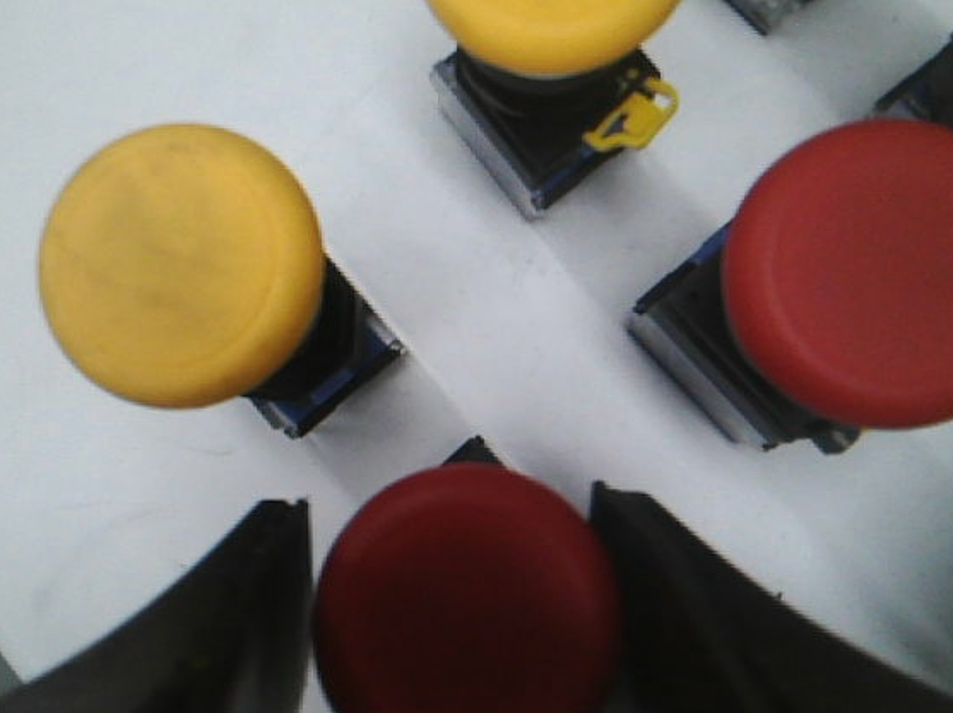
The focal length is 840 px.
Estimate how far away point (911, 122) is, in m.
0.104
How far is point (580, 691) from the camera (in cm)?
9.8
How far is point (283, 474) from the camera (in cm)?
18.0
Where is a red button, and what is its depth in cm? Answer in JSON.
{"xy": [466, 616], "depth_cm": 10.0}
